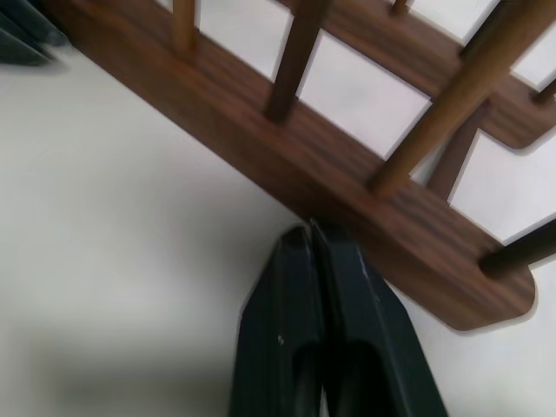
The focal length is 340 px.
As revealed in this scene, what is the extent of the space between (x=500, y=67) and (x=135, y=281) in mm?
95

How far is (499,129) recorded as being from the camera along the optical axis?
0.521 feet

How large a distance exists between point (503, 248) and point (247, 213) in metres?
0.070

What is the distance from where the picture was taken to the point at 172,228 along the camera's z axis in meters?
0.098

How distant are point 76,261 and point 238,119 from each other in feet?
0.193

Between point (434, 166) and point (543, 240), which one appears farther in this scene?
point (434, 166)

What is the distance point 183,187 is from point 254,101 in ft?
0.110

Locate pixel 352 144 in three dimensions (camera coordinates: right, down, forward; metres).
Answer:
(0.023, -0.019, 0.101)

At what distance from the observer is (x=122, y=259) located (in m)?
0.092

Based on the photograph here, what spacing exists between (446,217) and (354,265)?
4.3 cm

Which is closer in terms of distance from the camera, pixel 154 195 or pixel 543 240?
pixel 543 240

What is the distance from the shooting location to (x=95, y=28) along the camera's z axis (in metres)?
0.107

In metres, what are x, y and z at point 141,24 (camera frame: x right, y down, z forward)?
(-0.042, -0.059, 0.109)

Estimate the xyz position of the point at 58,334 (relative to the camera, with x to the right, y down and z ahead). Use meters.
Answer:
(-0.052, 0.030, 0.081)

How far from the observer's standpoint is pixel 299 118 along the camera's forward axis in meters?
0.103

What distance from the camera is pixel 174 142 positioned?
0.366 ft

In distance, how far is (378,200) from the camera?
3.70 inches

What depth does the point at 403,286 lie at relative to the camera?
99 millimetres

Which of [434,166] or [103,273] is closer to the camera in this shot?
[103,273]

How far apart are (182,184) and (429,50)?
0.129 metres

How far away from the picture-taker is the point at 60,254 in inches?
3.53
